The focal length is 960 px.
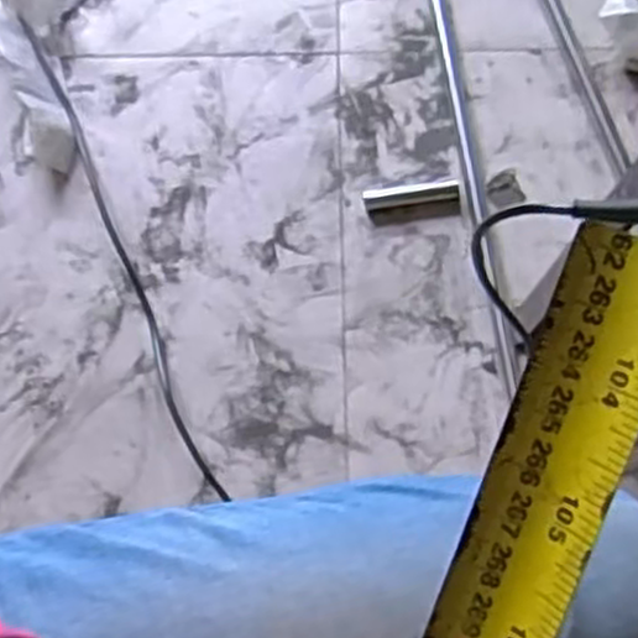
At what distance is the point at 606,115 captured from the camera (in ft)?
3.295

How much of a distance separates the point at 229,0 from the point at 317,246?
298 millimetres

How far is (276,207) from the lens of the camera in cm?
100.0

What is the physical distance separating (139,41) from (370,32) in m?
0.244

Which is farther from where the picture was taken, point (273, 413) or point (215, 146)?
point (215, 146)

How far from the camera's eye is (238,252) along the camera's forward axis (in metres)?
0.985

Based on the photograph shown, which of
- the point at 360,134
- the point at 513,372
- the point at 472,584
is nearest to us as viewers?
the point at 472,584

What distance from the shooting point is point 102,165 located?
3.340ft

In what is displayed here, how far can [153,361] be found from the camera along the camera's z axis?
950 millimetres

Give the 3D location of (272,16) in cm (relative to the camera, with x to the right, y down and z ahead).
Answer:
(-4.6, -31.8, 107.3)

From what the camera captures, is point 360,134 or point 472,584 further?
point 360,134

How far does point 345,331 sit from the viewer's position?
3.129ft

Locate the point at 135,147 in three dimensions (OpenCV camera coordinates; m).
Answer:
(-0.185, -0.172, 1.032)

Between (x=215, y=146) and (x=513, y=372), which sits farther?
(x=215, y=146)

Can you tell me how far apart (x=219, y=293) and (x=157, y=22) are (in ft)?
1.031

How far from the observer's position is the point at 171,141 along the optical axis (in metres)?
1.031

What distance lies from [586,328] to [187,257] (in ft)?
2.769

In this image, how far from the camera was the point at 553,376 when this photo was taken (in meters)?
0.164

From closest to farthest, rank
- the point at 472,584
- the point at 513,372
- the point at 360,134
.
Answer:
1. the point at 472,584
2. the point at 513,372
3. the point at 360,134

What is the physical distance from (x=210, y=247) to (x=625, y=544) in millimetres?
680

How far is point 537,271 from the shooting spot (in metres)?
0.930

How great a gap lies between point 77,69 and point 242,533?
2.589 ft

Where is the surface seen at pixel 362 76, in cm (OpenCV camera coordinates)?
(4.8, -25.3, 104.5)
